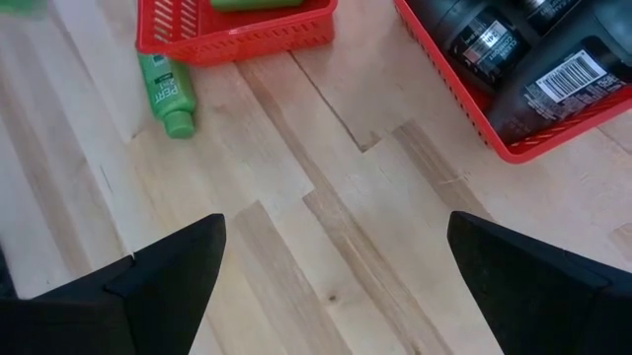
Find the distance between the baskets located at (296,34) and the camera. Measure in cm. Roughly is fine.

23 cm, roughly.

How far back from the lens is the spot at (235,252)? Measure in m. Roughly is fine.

Maybe 0.26 m.

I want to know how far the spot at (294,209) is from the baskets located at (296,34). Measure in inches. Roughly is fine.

Best guess: 5 in.

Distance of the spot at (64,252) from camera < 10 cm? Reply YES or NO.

NO

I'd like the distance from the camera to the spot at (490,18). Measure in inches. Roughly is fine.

7 in or so.

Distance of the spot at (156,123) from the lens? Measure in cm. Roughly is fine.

Around 29 cm.

